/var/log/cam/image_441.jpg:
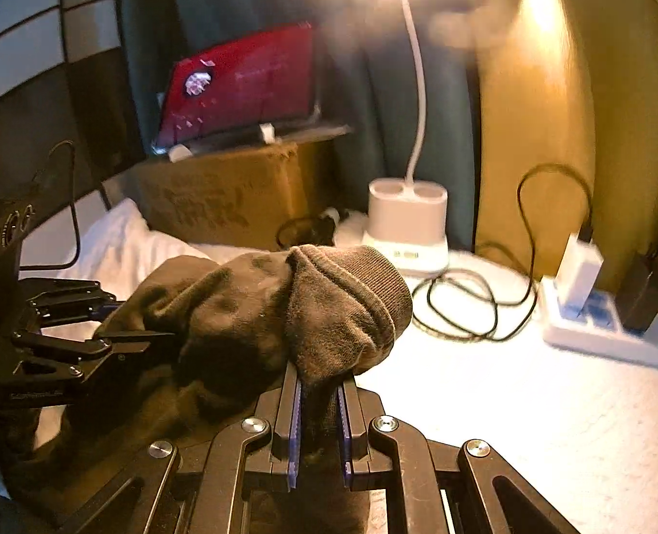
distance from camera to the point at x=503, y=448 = 15 cm
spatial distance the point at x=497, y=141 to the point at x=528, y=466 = 28 cm
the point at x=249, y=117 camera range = 31 cm
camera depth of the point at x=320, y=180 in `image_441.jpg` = 38 cm
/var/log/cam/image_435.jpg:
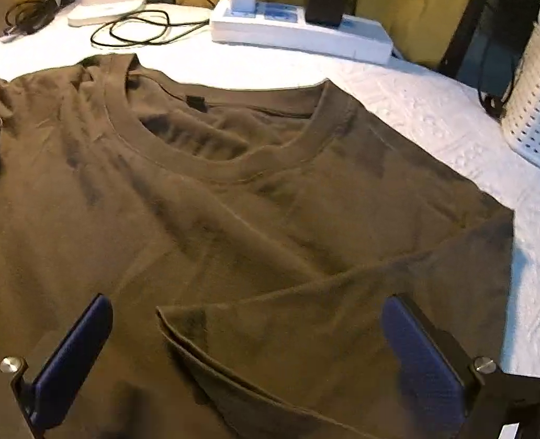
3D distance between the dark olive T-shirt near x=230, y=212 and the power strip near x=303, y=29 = 22 cm
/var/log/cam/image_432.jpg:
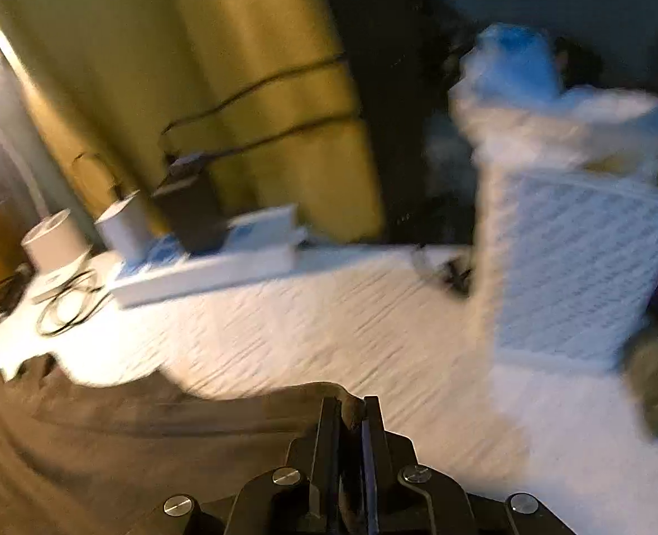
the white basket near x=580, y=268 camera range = 12 cm
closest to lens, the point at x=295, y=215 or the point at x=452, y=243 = The point at x=452, y=243
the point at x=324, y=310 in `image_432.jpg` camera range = 23 cm
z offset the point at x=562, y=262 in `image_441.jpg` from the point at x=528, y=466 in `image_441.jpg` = 9 cm
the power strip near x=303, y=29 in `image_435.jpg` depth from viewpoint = 27 cm
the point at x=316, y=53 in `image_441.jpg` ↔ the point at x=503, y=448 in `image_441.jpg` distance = 42 cm
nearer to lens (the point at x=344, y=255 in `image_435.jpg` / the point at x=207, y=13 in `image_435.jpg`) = The point at x=344, y=255 in `image_435.jpg`
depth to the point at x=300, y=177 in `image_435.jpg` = 18 cm
